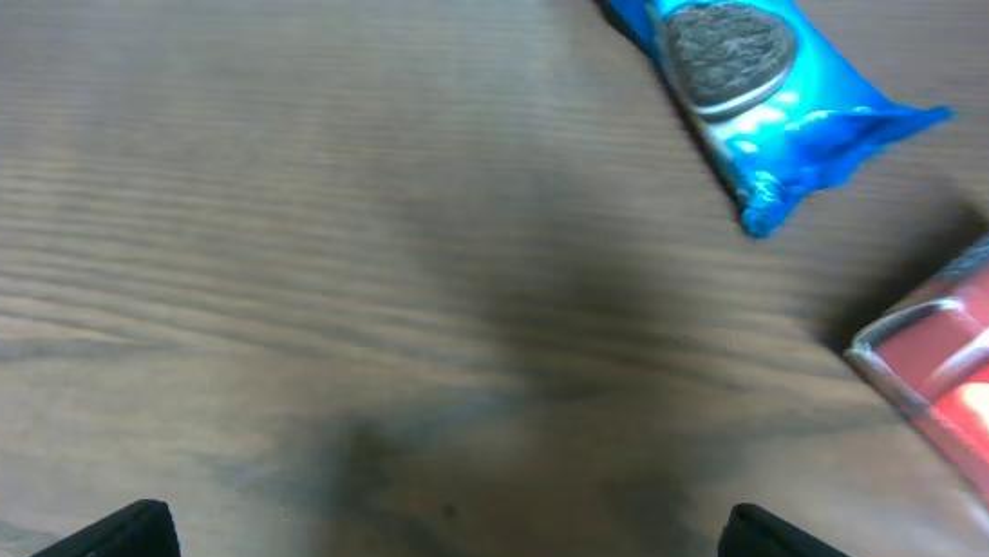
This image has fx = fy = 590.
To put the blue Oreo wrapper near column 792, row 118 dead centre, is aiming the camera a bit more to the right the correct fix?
Yes
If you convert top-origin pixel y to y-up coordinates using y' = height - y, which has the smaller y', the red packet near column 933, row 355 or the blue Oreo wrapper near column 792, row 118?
The red packet
